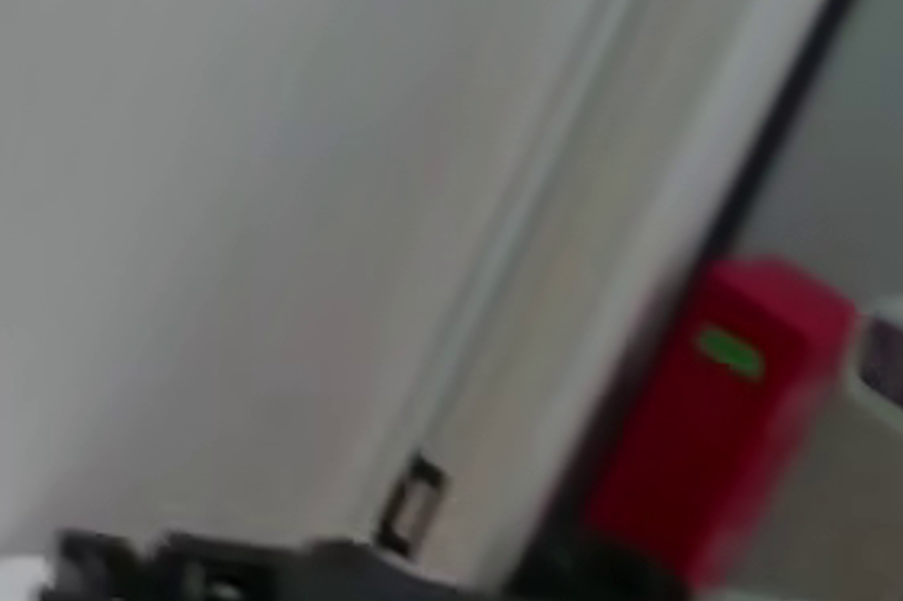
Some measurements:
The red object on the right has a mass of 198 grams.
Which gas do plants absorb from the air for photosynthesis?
Carbon dioxide

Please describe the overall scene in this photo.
The photo is a blurry, tilted view dominated by pale grey and off-white surfaces, with a dark line running diagonally on the right. A red, box-shaped object with a small green mark stands at the right, beside a partly visible dark item with a pale edge. Dark, irregular shapes run along the bottom of the picture.

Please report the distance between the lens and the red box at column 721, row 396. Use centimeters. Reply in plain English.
The estimated depth of the red box at column 721, row 396 from the camera is 259 centimeters.

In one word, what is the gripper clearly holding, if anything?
Unclear

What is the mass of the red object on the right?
198 grams

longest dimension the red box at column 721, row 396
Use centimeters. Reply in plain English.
In real life, the red box at column 721, row 396 is about 45 centimeters long.

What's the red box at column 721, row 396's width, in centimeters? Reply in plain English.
The breadth of the red box at column 721, row 396 is about 23 centimeters.

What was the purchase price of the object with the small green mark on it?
The photo does not show what that object cost.

